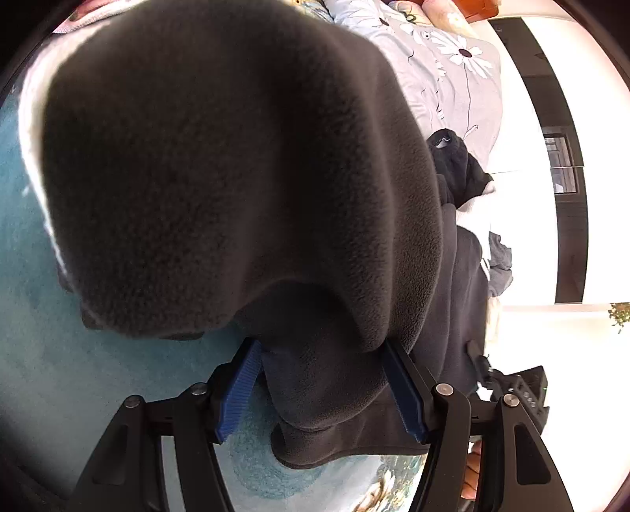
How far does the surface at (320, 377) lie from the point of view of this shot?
11.6 cm
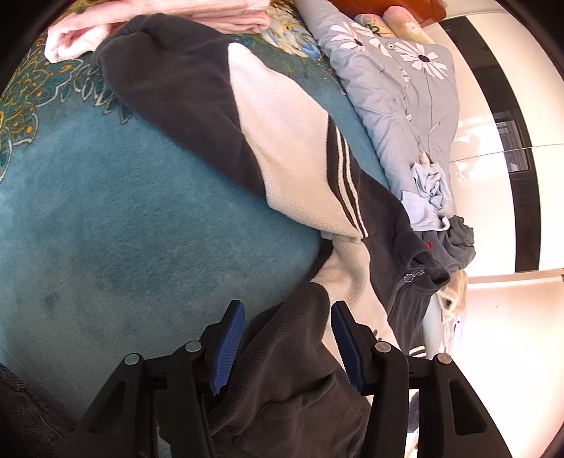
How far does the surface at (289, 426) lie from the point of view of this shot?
15.3 cm
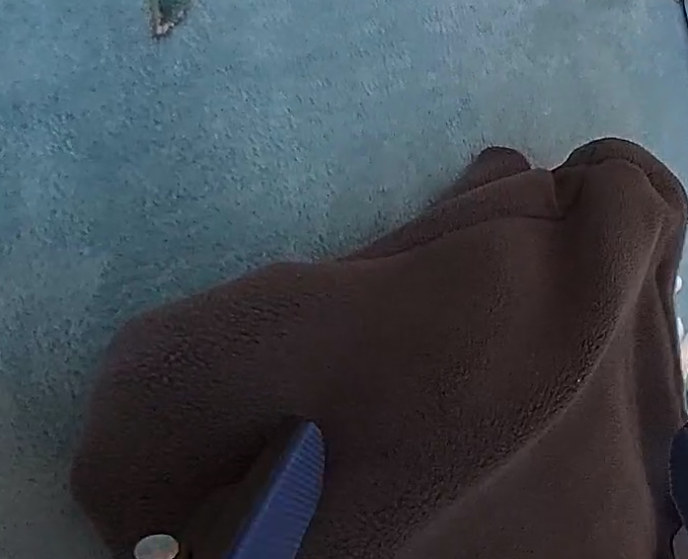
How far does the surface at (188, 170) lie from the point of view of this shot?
16.5 cm
